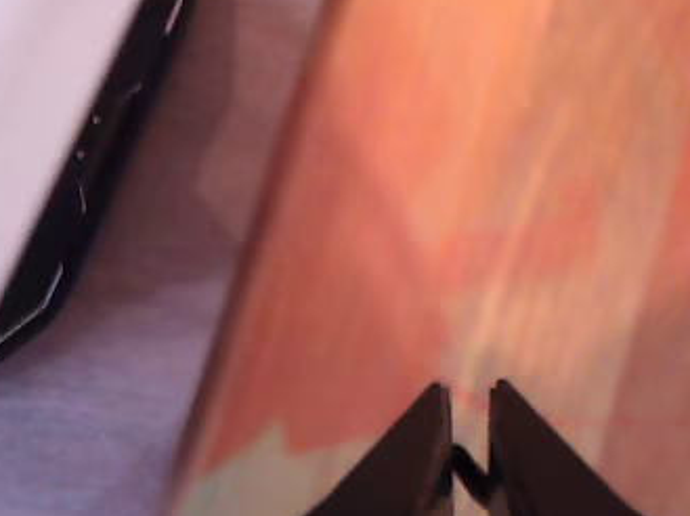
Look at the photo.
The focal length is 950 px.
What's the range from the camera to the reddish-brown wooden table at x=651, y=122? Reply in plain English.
As far as I can tell, the reddish-brown wooden table at x=651, y=122 is 8.3 inches from the camera.
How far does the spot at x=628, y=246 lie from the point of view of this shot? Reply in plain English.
In this image, the depth of the spot at x=628, y=246 is roughly 8.4 inches.
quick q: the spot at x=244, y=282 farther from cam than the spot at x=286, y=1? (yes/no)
no
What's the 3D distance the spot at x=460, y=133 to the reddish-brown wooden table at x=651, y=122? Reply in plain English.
Taking depth into account, the spot at x=460, y=133 and the reddish-brown wooden table at x=651, y=122 are 1.9 inches apart.
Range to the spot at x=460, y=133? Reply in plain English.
The camera is separated from the spot at x=460, y=133 by 7.8 inches.
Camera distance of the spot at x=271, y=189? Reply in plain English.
The camera is separated from the spot at x=271, y=189 by 7.6 inches.
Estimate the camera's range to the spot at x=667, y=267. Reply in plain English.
From the viewpoint of this photo, the spot at x=667, y=267 is 8.5 inches away.
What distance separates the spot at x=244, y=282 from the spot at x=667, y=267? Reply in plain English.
Straight-line distance, the spot at x=244, y=282 to the spot at x=667, y=267: 3.9 inches.
